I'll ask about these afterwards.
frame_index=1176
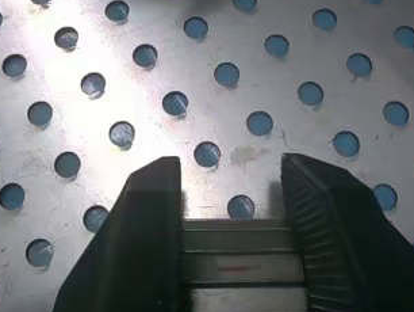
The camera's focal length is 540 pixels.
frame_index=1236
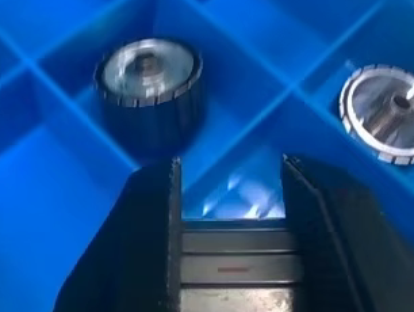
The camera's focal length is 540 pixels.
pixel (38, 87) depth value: 15.5 cm
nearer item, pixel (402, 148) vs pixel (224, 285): pixel (224, 285)
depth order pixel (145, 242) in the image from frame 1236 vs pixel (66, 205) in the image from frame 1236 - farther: pixel (66, 205) in the image from frame 1236
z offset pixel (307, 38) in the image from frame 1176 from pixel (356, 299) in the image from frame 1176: 6.8 cm
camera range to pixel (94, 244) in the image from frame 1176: 7.4 cm
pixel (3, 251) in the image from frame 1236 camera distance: 15.3 cm
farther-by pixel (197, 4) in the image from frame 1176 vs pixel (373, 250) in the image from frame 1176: 6.4 cm
